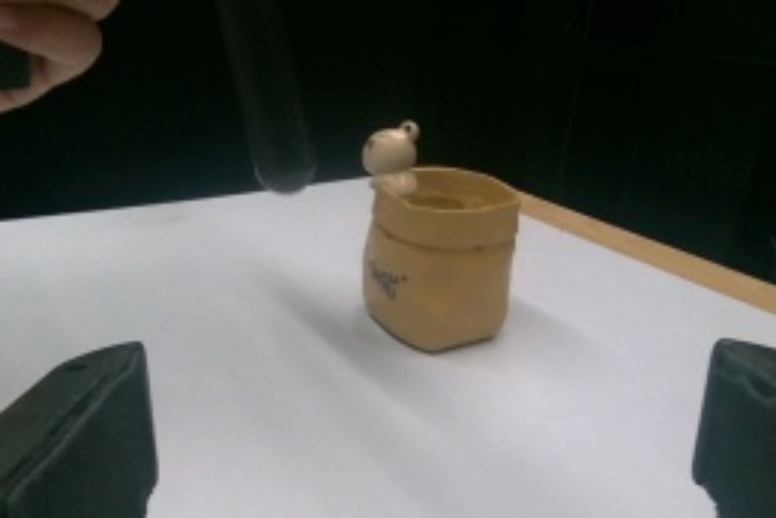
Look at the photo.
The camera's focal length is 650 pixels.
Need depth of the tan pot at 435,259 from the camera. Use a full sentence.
The distance from the camera to the tan pot at 435,259 is 12 inches.
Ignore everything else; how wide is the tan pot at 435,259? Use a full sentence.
In reality, the tan pot at 435,259 is 3 inches wide.
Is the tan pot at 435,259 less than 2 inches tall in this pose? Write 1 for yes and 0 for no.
0
